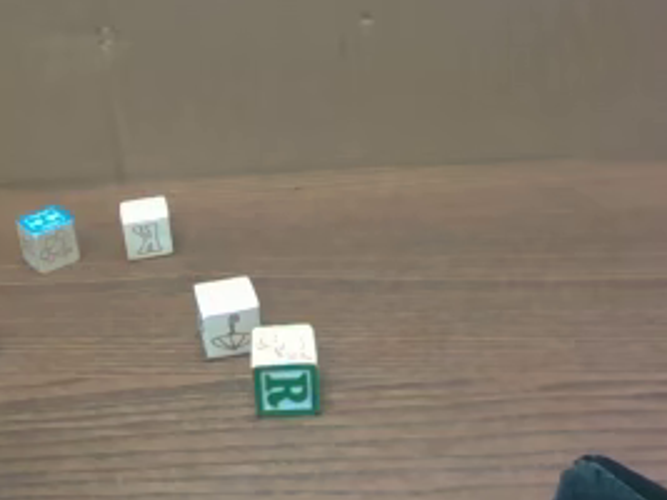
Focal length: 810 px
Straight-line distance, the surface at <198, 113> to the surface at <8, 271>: 19.5 cm.
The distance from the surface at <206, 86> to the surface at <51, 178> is 15.7 cm.
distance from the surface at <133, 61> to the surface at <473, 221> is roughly 27.4 cm
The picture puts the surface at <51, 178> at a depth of 64.7 cm.
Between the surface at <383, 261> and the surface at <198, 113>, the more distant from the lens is the surface at <198, 113>.
